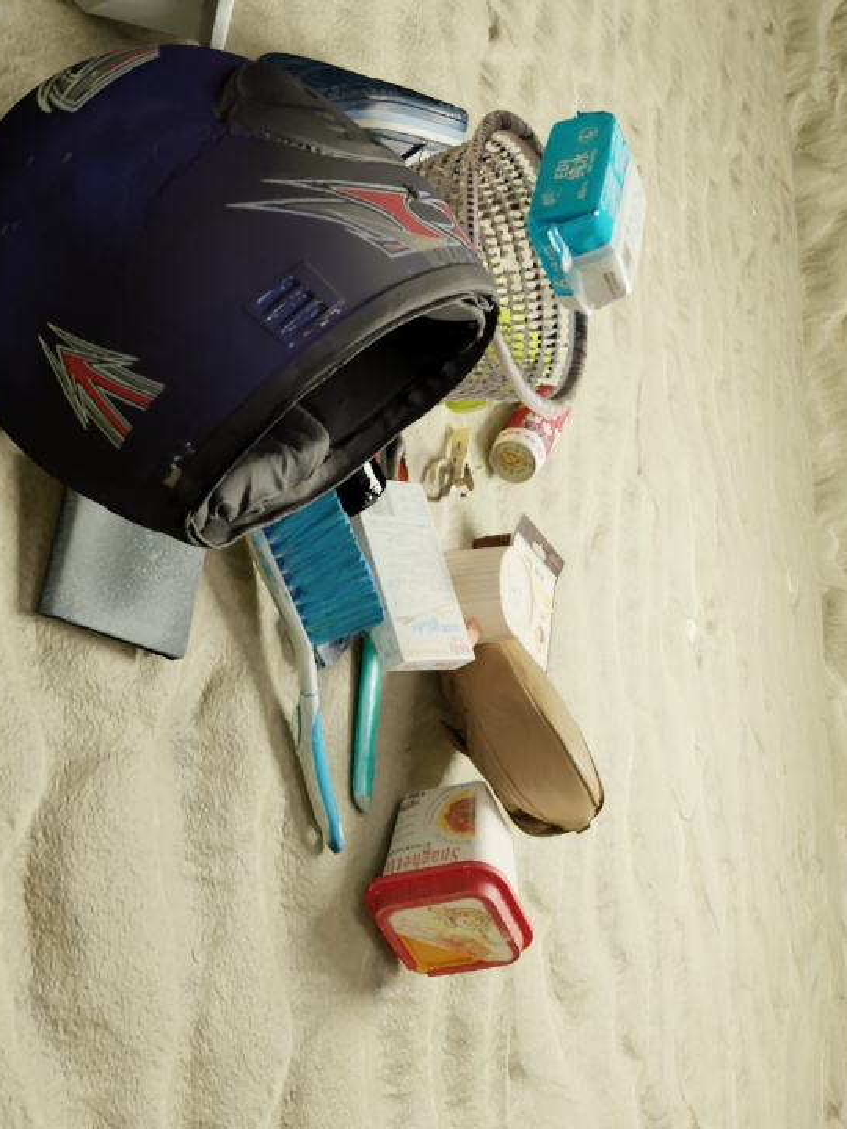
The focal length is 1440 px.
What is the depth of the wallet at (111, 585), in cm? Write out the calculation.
Endpoints: (49, 551), (195, 602)
Physical span: about 9.4 cm
Span in pixels = sqrt((195 - 49)^2 + (602 - 551)^2) = 155 px
Depth = focal length * physical span / span in pixels = 1440 * 9.4 / 155 = 87.3 cm
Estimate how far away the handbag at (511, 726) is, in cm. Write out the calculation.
Endpoints: (466, 665), (590, 825)
Physical span: about 17.6 cm
Span in pixels = sqrt((590 - 466)^2 + (825 - 665)^2) = 202 px
Depth = focal length * physical span / span in pixels = 1440 * 17.6 / 202 = 125.5 cm
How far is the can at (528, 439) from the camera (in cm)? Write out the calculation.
Endpoints: (563, 409), (523, 482)
Physical span: about 8.6 cm
Span in pixels = sqrt((563 - 523)^2 + (482 - 409)^2) = 83 px
Depth = focal length * physical span / span in pixels = 1440 * 8.6 / 83 = 149.2 cm
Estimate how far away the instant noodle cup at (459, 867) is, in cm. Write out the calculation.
Endpoints: (448, 785), (448, 975)
Physical span: about 15.3 cm
Span in pixels = 975 - 785 = 190 px
Depth = focal length * physical span / span in pixels = 1440 * 15.3 / 190 = 116.0 cm
